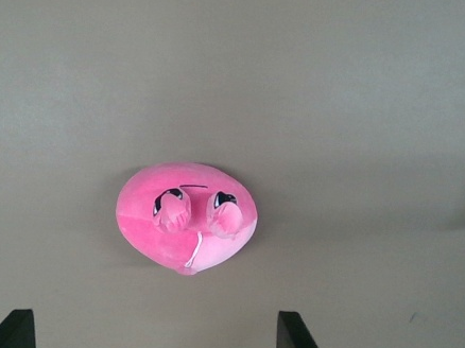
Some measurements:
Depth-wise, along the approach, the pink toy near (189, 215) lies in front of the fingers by 0.304 m.
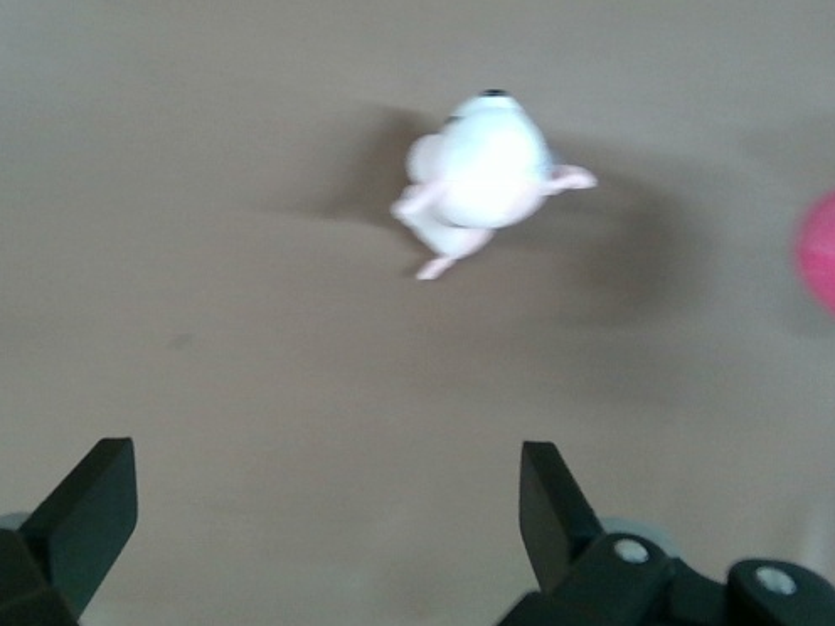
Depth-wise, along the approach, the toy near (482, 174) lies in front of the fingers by 0.350 m.
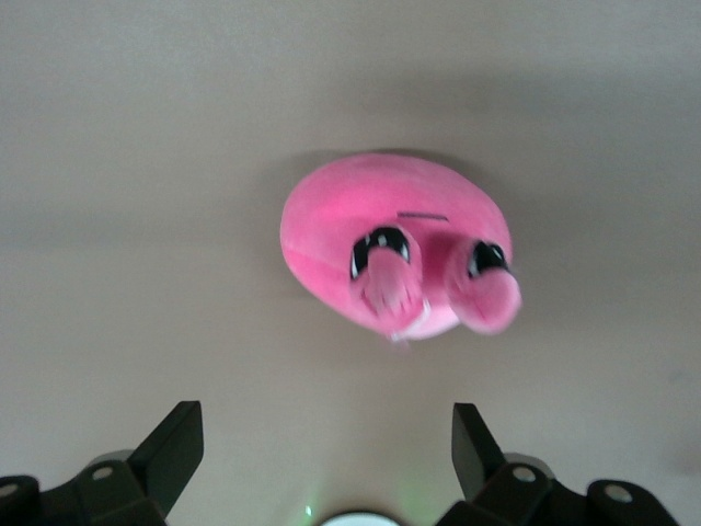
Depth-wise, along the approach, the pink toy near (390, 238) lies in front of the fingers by 0.099 m.
